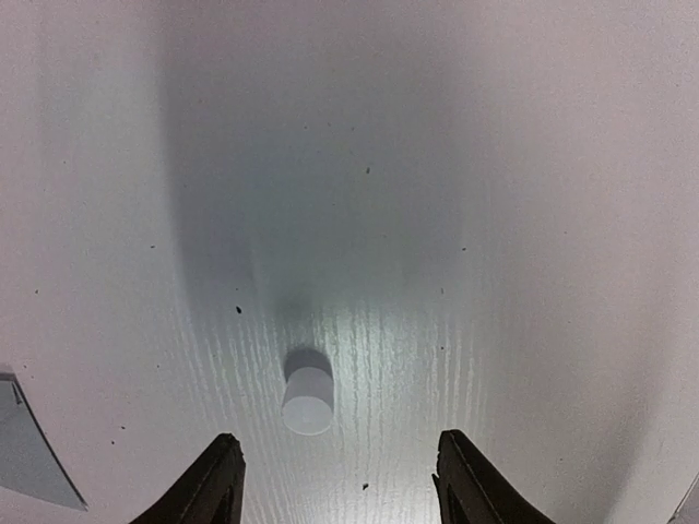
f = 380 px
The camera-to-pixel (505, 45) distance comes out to 5 inches.
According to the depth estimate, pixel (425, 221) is 5 inches from the camera.
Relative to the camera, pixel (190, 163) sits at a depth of 5 inches.
